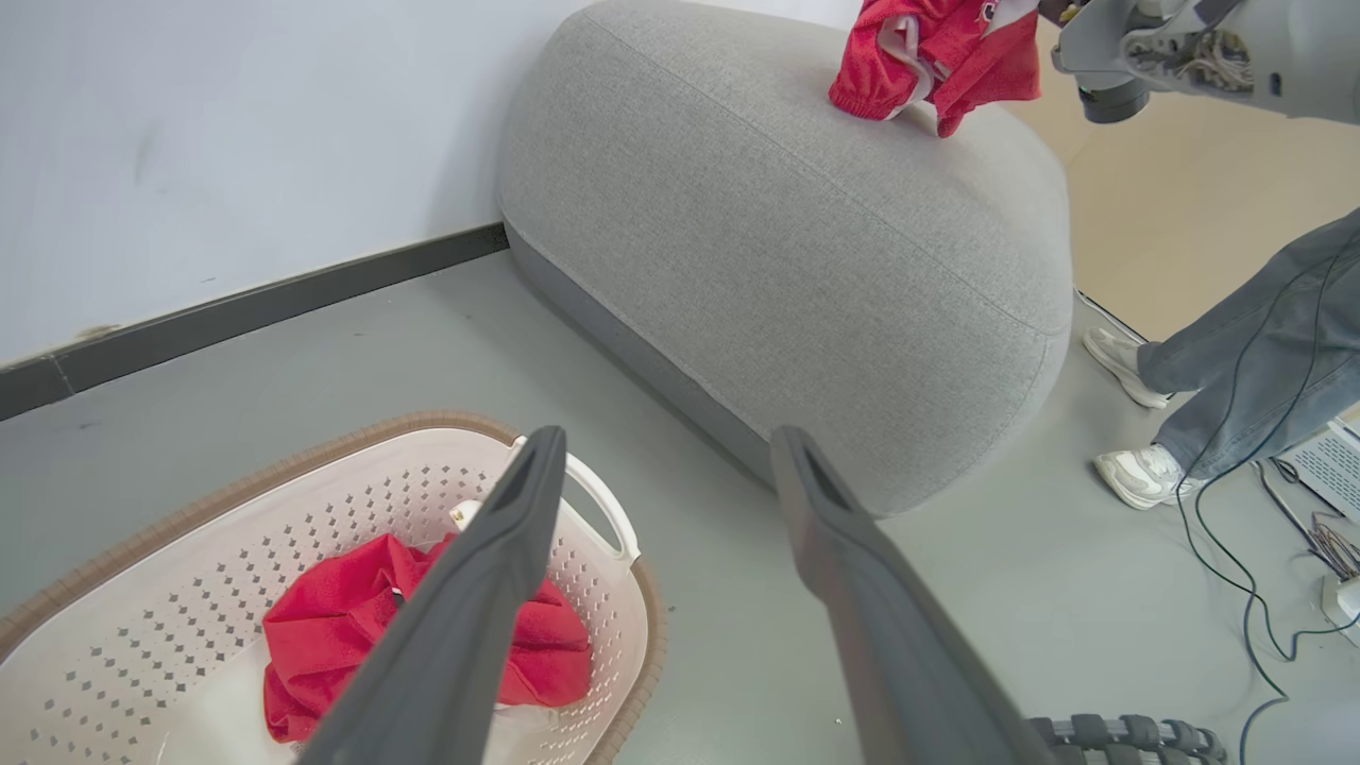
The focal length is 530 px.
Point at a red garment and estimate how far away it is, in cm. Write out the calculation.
Location: (941, 51)
Opposite edges: (842, 68), (1038, 68)
Size in pixels = 1038 - 842 = 196 px
Real size ≈ 14.1 cm
Depth = focal length × real size / size in pixels = 530 × 14.1 / 196 = 38.1 cm
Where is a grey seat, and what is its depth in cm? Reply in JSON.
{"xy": [804, 256], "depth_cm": 40.7}
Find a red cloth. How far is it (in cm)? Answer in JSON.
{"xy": [327, 619], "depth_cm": 33.2}
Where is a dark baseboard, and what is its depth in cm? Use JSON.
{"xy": [91, 362], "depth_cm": 39.3}
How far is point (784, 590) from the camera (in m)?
0.53
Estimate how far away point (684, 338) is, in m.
0.50
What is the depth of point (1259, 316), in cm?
95.6
